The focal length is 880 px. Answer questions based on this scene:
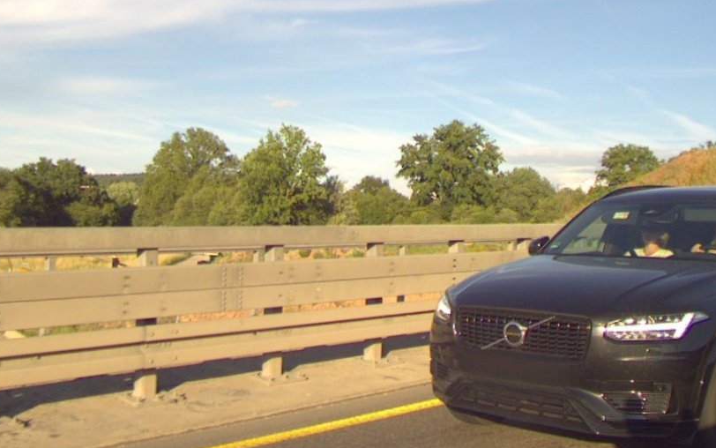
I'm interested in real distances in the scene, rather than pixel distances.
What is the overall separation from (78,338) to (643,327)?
11.9 feet

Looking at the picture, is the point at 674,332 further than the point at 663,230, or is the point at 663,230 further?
the point at 663,230

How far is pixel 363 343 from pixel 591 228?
2.78 m

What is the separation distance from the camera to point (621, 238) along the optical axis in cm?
793

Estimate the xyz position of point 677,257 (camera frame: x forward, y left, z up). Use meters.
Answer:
(6.22, -2.14, -0.21)

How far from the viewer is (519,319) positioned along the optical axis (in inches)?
226

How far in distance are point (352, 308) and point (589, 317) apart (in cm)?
292

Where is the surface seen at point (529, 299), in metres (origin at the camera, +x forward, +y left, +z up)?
(5.72, -1.07, -0.46)

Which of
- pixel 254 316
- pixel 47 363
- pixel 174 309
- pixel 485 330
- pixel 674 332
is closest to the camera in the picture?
pixel 674 332

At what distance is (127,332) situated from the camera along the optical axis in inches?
244

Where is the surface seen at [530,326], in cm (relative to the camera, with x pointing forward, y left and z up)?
(569, -106, -62)

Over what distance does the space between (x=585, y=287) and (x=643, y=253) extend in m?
1.21

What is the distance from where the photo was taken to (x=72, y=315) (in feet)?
19.3

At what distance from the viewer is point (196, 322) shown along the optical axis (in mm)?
6657

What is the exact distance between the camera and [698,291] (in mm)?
5384

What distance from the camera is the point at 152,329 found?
637cm

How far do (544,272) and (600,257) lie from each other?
95 cm

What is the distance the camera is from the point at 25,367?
49419 mm

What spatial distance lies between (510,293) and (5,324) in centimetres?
331

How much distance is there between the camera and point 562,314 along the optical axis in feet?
18.3

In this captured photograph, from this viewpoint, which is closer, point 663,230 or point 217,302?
point 217,302

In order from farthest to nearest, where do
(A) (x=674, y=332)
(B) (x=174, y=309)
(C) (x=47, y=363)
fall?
(C) (x=47, y=363) → (B) (x=174, y=309) → (A) (x=674, y=332)

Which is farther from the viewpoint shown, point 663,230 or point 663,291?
point 663,230
